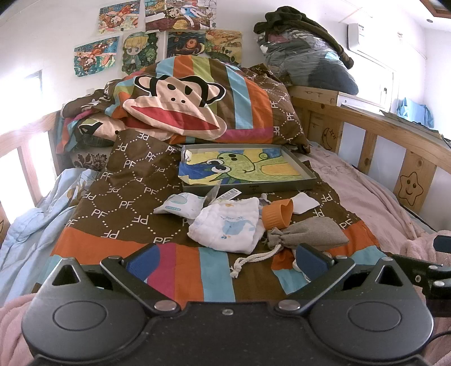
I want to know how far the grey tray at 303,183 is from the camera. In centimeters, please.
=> 55.7 cm
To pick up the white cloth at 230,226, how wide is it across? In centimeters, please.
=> 14.2 cm
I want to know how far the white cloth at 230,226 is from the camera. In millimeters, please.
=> 389 mm
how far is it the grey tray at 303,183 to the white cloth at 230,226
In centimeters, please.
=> 27.8 cm
